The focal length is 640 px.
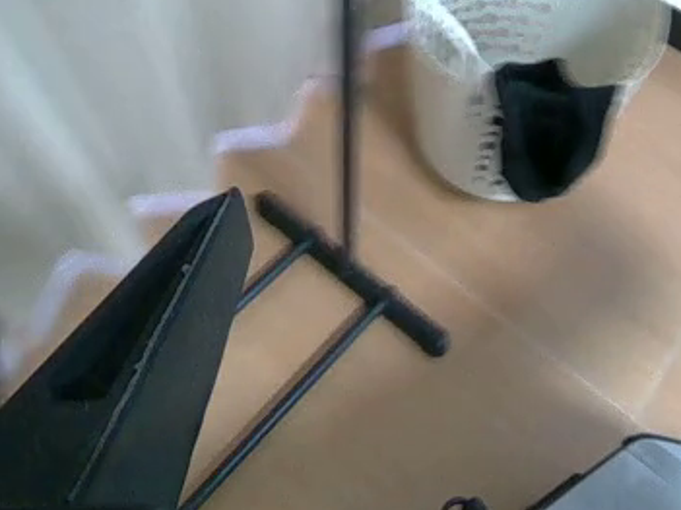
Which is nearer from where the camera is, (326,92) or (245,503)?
(245,503)

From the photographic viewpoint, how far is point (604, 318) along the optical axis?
1.02 meters

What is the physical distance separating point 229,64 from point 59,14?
277mm

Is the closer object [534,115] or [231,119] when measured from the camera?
[534,115]

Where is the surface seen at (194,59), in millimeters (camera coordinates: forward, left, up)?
(900, 195, 269)

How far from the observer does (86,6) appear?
74.4cm

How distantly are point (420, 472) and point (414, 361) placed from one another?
16.6cm

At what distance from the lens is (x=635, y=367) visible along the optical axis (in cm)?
97.9

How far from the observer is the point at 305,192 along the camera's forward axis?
3.801 ft

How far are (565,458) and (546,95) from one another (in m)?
0.53

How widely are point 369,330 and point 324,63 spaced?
19.53 inches

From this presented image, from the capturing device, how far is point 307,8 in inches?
39.78

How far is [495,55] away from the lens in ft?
3.87

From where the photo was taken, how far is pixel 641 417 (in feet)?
3.07

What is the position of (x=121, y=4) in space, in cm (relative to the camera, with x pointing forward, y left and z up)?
(76.8, 24.8, 28.9)

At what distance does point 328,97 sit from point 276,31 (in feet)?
0.97

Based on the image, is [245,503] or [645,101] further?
[645,101]

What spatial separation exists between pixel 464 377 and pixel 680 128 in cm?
74.5

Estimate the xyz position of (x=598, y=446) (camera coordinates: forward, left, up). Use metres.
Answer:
(0.921, -0.386, -0.290)

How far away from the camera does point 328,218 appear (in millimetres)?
1130

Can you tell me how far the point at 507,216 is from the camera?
3.717ft
